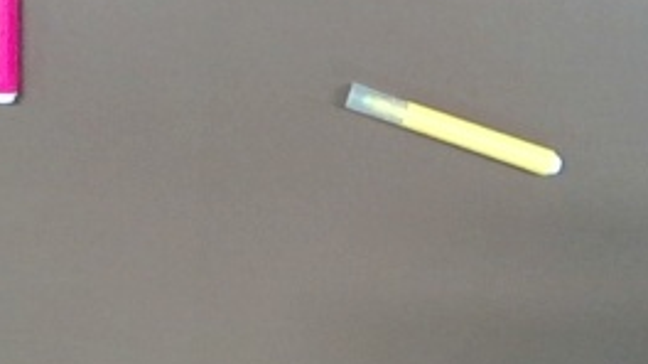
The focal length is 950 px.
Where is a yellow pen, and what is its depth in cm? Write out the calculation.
Position in the image: (369, 102)
Edges: (350, 95), (561, 167)
Span in the image = √((561 - 350)² + (167 - 95)²) = 223 px
Actual span ≈ 13.3 cm
Distance from the camera = focal length · actual span / span in the image = 950 · 13.3 / 223 = 56.7 cm
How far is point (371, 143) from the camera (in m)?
0.572
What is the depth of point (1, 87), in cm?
56.5
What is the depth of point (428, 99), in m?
0.569
